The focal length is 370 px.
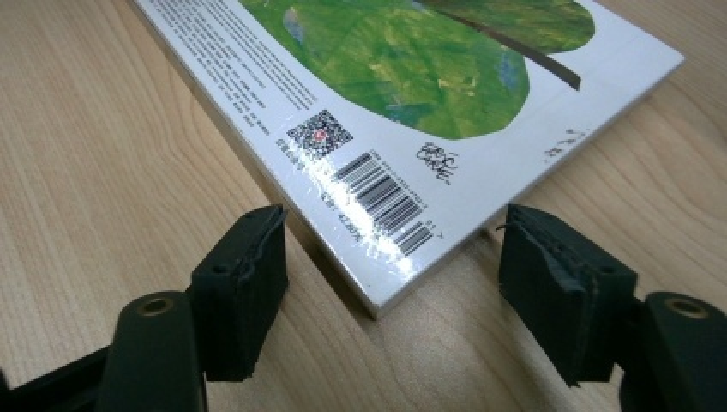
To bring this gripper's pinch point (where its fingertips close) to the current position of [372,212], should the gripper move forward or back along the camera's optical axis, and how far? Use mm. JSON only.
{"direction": "back", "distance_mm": 21}

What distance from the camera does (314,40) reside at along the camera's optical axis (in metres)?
0.13

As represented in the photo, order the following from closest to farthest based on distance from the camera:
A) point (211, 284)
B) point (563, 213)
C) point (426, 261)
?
1. point (211, 284)
2. point (426, 261)
3. point (563, 213)

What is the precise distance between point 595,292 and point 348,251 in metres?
0.05

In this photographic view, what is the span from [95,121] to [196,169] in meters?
0.05

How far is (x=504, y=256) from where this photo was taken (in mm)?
88

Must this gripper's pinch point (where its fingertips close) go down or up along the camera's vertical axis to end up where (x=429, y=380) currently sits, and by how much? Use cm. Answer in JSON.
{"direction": "down", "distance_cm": 3.8}

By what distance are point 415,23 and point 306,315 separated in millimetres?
106

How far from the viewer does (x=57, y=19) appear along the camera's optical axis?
6.16 inches

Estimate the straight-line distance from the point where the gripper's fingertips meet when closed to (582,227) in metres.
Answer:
0.06

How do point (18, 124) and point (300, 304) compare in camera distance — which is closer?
point (300, 304)

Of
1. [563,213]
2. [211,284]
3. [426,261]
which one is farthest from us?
[563,213]

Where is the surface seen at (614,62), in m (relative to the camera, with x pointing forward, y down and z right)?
(0.124, -0.049, 0.085)

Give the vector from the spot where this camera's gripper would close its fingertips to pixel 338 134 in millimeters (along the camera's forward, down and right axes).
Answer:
(3, -31, -16)

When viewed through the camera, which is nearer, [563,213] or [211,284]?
[211,284]

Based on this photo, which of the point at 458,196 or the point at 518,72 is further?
the point at 518,72

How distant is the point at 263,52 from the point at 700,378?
5.41 inches

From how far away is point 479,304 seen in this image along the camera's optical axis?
0.10m

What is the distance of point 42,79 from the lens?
142 millimetres

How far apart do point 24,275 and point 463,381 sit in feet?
0.43

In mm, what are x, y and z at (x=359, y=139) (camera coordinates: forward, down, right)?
(112, -20, -1)

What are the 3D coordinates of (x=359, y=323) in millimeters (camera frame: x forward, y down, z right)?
(104, 33, -1)

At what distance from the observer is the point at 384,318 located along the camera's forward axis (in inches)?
4.11

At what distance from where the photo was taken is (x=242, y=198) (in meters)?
0.12

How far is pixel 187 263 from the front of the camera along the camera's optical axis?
0.11 m

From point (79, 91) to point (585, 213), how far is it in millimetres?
184

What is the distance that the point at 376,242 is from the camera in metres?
0.09
